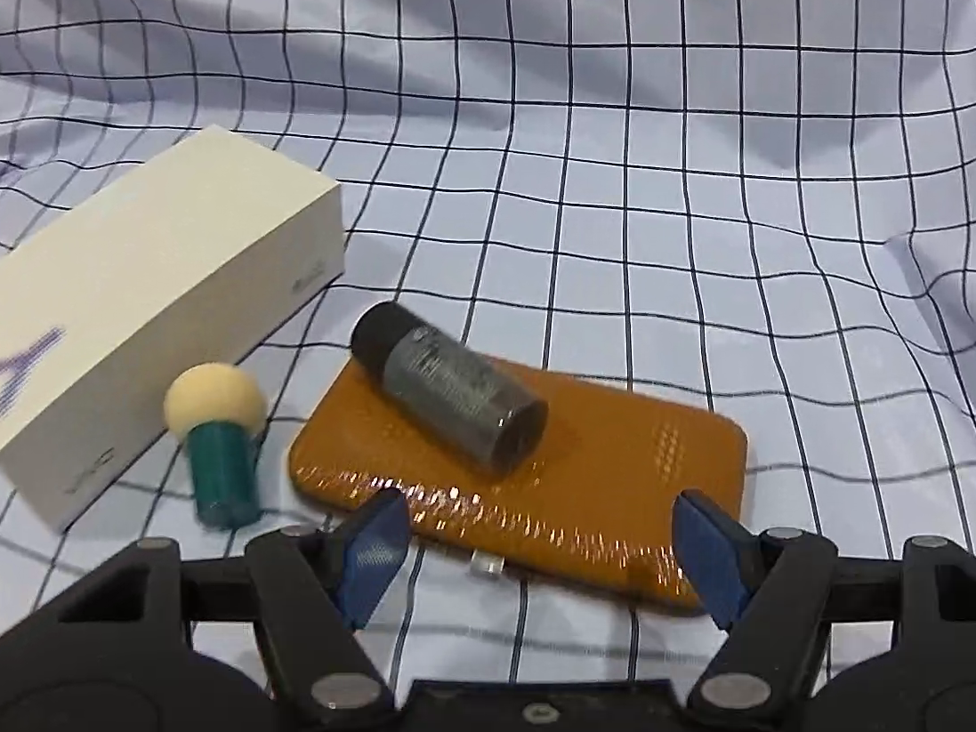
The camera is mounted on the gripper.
Where in the image do you see the teal handle, and how far from the camera (in cm)?
=> (218,430), 21 centimetres
Where in the image do you see a white phone box, and how far from the camera (in cm)?
=> (126,322), 20 centimetres
Locate the grey glitter bottle and estimate the distance from the camera (cm).
=> (453,392), 20 centimetres
